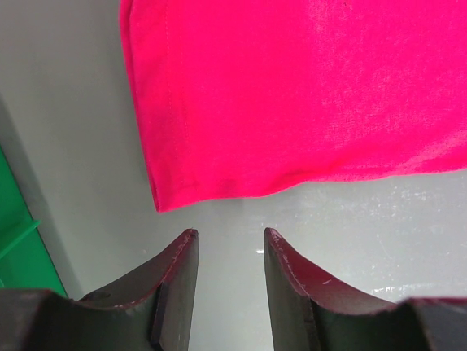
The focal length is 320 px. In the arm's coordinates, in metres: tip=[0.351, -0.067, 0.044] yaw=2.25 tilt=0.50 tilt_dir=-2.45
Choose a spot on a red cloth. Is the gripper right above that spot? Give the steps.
Red cloth: pixel (262, 98)
Spot straight below the gripper: (231, 212)
Gap right in the picture ≈ 0.016 m
Gap up in the picture ≈ 0.061 m
Picture right, in the arm's axes = (cos(yaw), sin(yaw)) = (cos(2.25), sin(2.25)) = (-0.628, 0.778)
Picture up, in the arm's axes = (-sin(yaw), cos(yaw)) = (-0.778, -0.628)
Move = gap right · picture right + gap up · picture up = 0.016 · (-0.628, 0.778) + 0.061 · (-0.778, -0.628) = (-0.058, -0.026) m
New position = tip + move = (0.351, -0.067) + (-0.058, -0.026) = (0.293, -0.093) m
Length of the move = √((-0.058)² + (-0.026)²) = 0.064 m
Lined up (within 0.02 m)? 0.064 ≥ 0.02, so no
